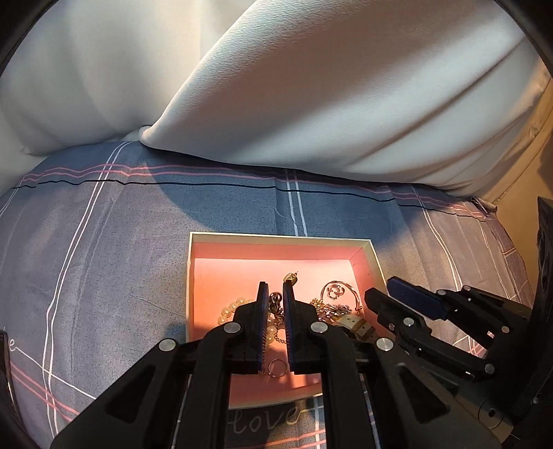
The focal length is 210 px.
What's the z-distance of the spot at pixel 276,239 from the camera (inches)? It's 8.1 in away.
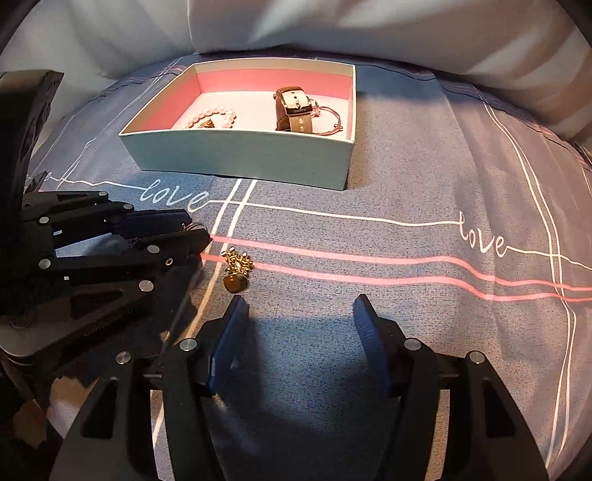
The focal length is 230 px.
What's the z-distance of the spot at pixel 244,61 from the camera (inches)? It's 8.2 in away.
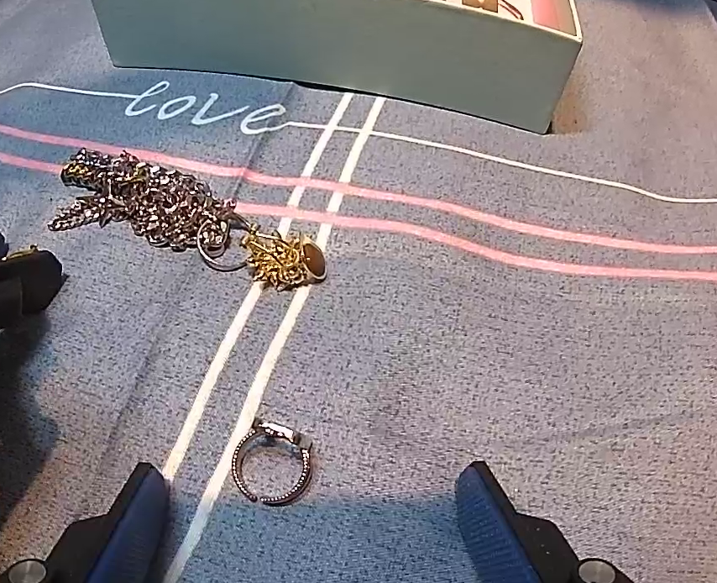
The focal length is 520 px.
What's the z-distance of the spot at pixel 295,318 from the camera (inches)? It's 5.7 in away.
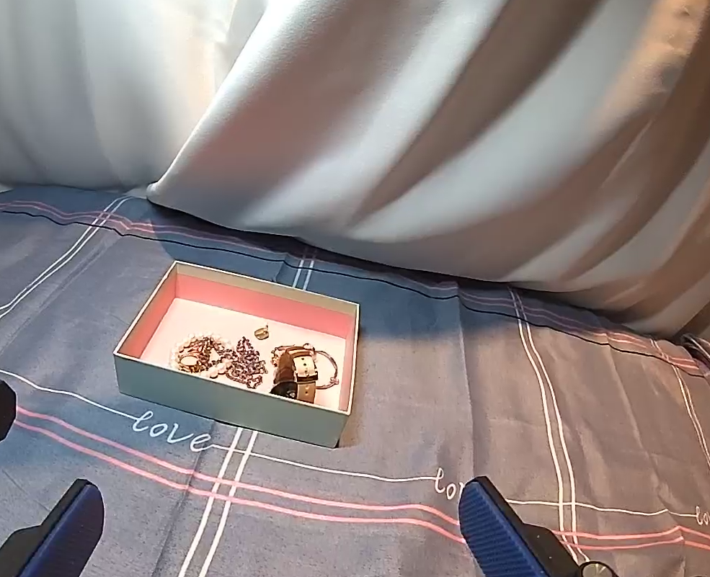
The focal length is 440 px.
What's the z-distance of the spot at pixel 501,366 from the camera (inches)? It's 19.5 in away.
